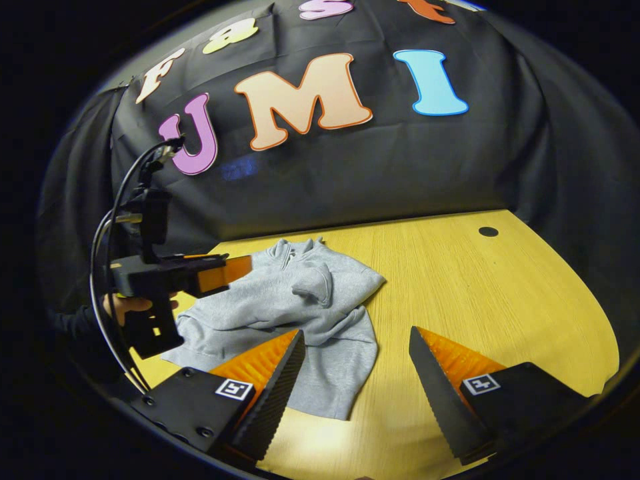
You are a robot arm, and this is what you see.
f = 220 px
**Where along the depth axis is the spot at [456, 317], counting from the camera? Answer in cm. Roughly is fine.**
25 centimetres

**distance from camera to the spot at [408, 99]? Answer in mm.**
443 millimetres

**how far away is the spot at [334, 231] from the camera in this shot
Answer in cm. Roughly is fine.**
68 centimetres

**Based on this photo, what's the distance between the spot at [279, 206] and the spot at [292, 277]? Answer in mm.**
370 millimetres

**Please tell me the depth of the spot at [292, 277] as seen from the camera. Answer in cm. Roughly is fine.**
42 centimetres

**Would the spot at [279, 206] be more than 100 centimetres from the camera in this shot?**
No

